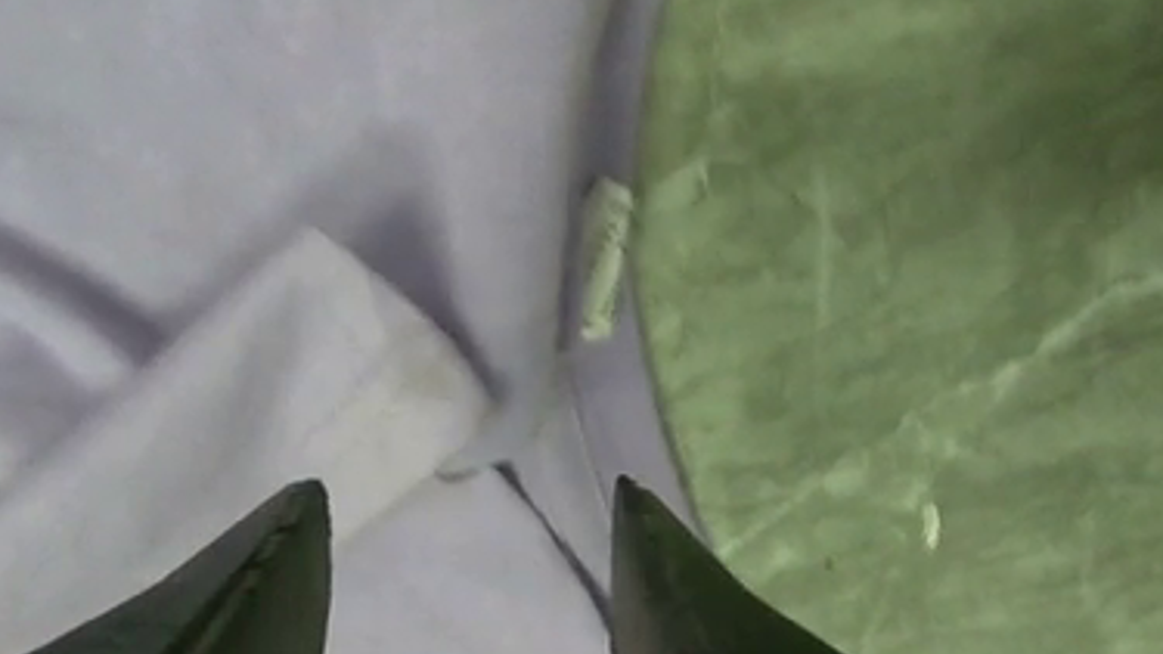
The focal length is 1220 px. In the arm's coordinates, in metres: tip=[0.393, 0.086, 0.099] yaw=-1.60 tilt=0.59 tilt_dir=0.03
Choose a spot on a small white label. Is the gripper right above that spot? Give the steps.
Small white label: pixel (606, 258)
Going straight down, the gripper lands at: (504, 340)
Offset right in the picture: about 0.020 m
Offset up in the picture: about 0.016 m
Picture right, in the arm's axes = (cos(yaw), sin(yaw)) = (cos(-1.60), sin(-1.60)) = (-0.029, -1.000)
Picture up, in the arm's axes = (-sin(yaw), cos(yaw)) = (1.000, -0.029)
Move = offset right * picture right + offset up * picture up = 0.020 * (-0.029, -1.000) + 0.016 * (1.000, -0.029) = (0.015, -0.020) m
Target = tip + move = (0.393, 0.086) + (0.015, -0.020) = (0.408, 0.066) m
Distance to move = sqrt(0.015^2 + (-0.020)^2) = 0.025 m
Lined up (within 0.02 m)? 0.025 >= 0.02, so no
